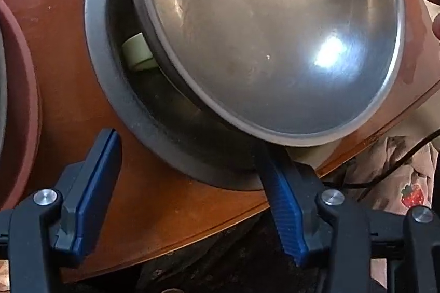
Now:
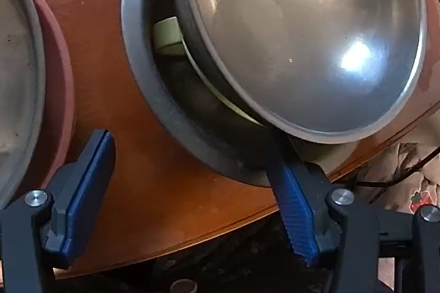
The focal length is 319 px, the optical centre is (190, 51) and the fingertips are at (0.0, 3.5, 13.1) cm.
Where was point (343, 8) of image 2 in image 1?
[315, 3]
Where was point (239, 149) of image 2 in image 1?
[215, 153]
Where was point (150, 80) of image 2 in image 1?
[116, 84]
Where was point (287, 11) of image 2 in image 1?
[257, 9]
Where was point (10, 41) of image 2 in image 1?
out of view
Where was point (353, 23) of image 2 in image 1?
[326, 18]
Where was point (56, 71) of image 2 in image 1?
[19, 78]
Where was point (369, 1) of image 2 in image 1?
out of view
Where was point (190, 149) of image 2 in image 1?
[159, 154]
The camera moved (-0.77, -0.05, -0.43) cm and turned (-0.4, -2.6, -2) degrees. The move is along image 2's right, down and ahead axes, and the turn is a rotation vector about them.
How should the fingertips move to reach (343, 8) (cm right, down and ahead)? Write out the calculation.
Match in image 1: (315, 3)
Lens distortion: too large to triangulate
Depth ≈ 12.8 cm
Right of the camera ≈ 6.7 cm
Down from the camera ≈ -1.9 cm
From the fingertips = (right, down, depth) - fingertips = (6.7, -1.9, 12.8) - (0.0, 3.5, 13.1) = (6.7, -5.4, -0.3) cm
Between the fingers? no
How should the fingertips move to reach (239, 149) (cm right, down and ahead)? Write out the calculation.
Match in image 1: (215, 153)
Lens distortion: too large to triangulate
Depth ≈ 11.8 cm
Right of the camera ≈ 1.9 cm
Down from the camera ≈ 3.8 cm
From the fingertips = (right, down, depth) - fingertips = (1.9, 3.8, 11.8) - (0.0, 3.5, 13.1) = (1.9, 0.3, -1.3) cm
Between the fingers? yes
